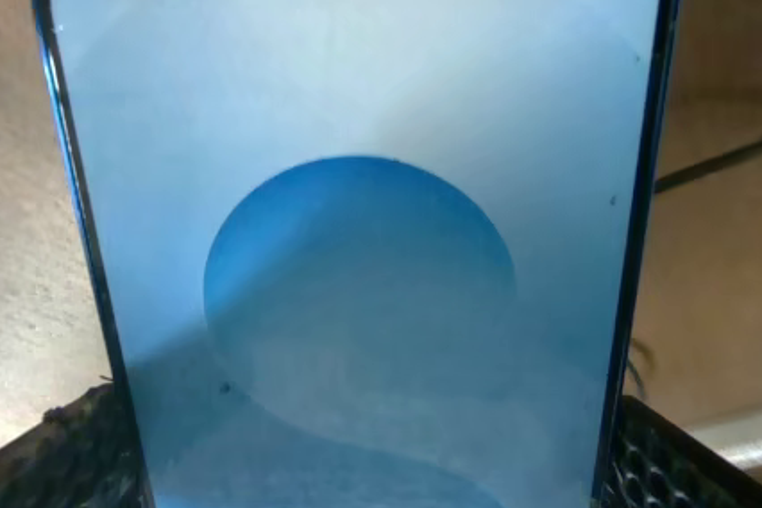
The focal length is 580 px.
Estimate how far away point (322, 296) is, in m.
0.083
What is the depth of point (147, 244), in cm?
8.1
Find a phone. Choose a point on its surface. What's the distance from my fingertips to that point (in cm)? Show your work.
Where the fingertips would meet: pixel (374, 423), depth ≈ 9.5 cm
Phone: pixel (356, 84), depth ≈ 7.2 cm
Ahead = object depth - fingertip depth = 7.2 - 9.5 = -2.3 cm
Right of the fingertips ≈ -0.2 cm
Down from the fingertips ≈ -5.0 cm
Distance = √(ahead² + right² + down²) = √((-2.3)² + (-0.2)² + (-5.0)²) = 5.5 cm
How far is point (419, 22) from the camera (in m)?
0.069
